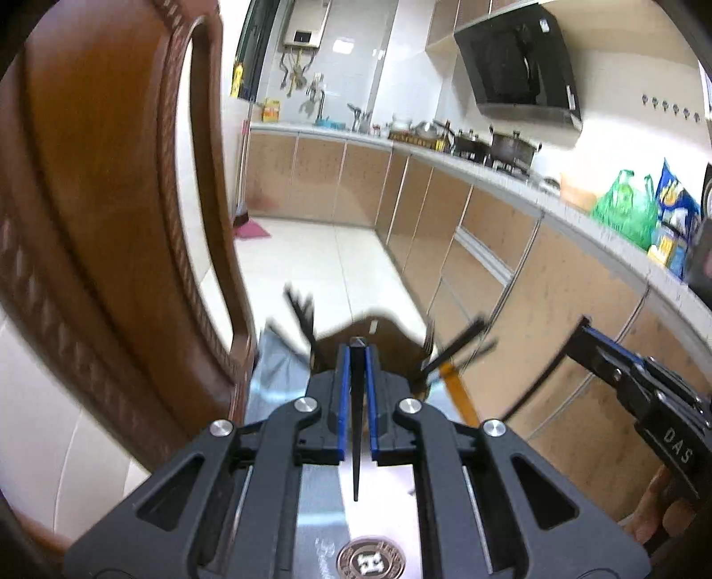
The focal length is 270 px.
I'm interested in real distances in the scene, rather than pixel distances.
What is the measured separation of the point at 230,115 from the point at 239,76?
0.28 metres

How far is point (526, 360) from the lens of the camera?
67.9 cm

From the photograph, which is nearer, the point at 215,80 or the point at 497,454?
the point at 497,454

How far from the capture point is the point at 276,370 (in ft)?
1.46

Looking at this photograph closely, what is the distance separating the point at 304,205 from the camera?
2163 mm

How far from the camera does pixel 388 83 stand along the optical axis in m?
1.83

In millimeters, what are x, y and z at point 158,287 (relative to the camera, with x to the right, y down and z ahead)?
(-145, 4, 162)

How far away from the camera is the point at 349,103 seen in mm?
2100

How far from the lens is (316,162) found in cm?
197.9

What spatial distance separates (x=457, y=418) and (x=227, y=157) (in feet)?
5.43

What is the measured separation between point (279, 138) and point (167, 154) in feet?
6.54

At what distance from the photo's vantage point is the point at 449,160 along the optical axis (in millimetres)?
1156

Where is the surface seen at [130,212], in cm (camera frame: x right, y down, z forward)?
(-14.4, -4.5, 12.5)

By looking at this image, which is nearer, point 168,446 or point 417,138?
point 168,446

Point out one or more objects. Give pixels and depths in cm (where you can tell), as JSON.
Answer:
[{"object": "wooden utensil holder", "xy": [391, 333], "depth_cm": 32.6}, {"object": "round logo", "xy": [368, 556]}, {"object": "black chopstick", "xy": [356, 424]}]

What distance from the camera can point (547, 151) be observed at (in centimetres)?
109.4

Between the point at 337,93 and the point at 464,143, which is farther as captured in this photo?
the point at 337,93

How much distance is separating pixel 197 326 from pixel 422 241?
135.1 centimetres
